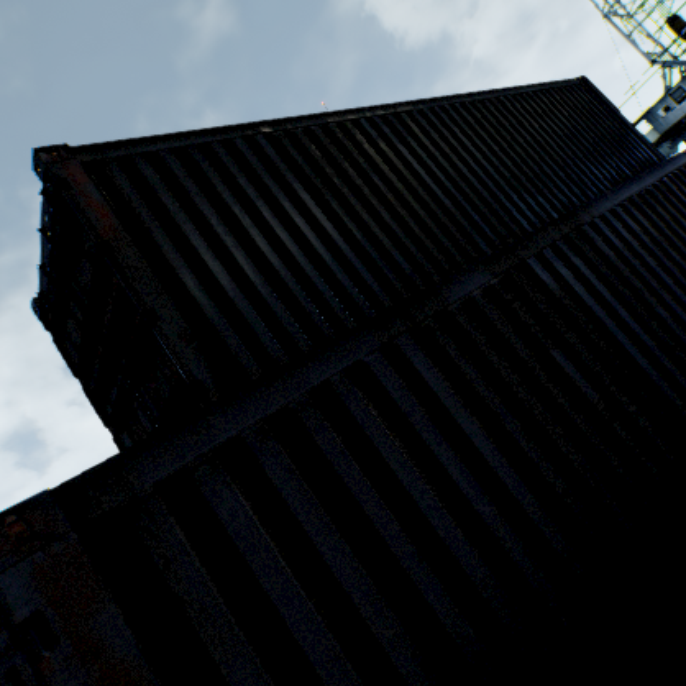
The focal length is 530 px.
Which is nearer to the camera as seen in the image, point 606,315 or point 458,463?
point 458,463

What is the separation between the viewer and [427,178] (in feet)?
23.0

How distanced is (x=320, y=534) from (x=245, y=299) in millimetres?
2688

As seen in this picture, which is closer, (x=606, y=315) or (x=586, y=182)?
(x=606, y=315)

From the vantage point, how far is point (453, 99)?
853 cm

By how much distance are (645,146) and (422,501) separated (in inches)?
475

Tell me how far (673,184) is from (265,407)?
6.94 meters

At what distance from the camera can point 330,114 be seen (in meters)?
6.70

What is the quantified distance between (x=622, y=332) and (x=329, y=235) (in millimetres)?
2955

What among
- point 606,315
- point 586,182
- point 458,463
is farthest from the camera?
point 586,182

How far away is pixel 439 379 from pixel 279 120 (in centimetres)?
430

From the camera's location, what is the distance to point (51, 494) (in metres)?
1.97

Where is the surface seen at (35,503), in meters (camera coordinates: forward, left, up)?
(1.94, 1.14, -0.59)

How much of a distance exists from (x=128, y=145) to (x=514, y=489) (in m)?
4.47

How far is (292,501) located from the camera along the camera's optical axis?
245cm

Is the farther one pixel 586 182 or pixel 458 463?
pixel 586 182

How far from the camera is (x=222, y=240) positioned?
16.0 feet

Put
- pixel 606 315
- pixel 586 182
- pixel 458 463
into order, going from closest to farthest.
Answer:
1. pixel 458 463
2. pixel 606 315
3. pixel 586 182

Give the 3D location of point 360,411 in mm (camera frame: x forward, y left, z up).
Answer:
(2870, -88, -371)

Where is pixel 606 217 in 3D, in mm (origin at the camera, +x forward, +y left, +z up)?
(5503, -2747, 1312)

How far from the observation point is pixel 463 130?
8.19m

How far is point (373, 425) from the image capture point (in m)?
2.86

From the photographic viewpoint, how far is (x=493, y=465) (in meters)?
3.11
